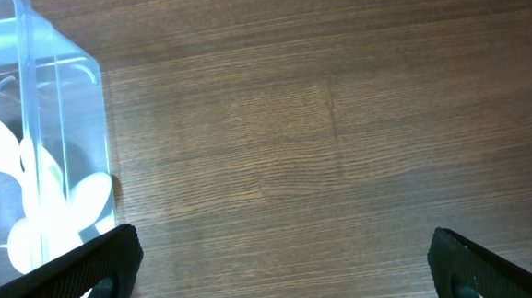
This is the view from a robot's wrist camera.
The lateral move that lines the hand up with the container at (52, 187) is 191 mm left.
The remaining forward travel before the fingers are even with the container is 129 mm.
